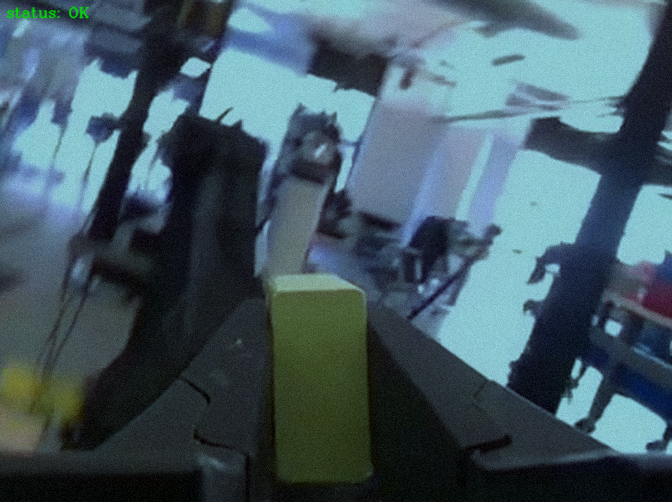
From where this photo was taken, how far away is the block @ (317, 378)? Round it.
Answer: 0.09 meters
